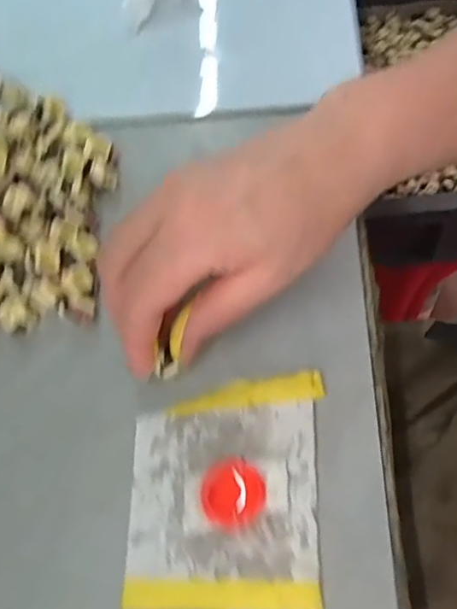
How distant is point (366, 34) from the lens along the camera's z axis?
742 millimetres

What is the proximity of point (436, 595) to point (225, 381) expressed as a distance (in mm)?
206

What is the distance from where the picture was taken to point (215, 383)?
25.8cm

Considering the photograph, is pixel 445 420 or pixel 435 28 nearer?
pixel 445 420

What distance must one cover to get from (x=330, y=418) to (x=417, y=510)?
0.132 meters

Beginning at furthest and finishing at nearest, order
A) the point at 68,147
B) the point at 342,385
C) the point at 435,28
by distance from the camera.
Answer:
the point at 435,28
the point at 68,147
the point at 342,385

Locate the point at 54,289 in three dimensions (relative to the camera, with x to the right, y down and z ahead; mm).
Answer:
(-88, -4, 288)

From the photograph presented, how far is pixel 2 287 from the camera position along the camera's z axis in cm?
29.7

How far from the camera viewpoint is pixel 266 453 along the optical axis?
0.778 ft

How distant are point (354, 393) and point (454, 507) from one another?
13.9 cm

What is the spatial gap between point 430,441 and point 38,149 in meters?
0.319

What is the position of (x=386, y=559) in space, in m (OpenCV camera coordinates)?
(0.073, 0.118, 0.208)

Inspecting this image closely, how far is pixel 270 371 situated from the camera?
10.05 inches

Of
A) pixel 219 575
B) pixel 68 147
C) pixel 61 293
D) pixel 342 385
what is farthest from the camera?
pixel 68 147

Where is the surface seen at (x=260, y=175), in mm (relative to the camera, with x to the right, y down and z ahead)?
(15, -50, 222)

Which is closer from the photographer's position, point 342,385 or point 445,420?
point 342,385

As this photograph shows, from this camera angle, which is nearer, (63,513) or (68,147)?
(63,513)

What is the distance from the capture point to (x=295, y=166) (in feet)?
0.730

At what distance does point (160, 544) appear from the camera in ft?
0.752

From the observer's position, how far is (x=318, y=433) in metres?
0.239

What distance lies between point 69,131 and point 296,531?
26.1 cm

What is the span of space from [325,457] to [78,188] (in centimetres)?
20.2

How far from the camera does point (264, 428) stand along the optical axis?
24.3 centimetres
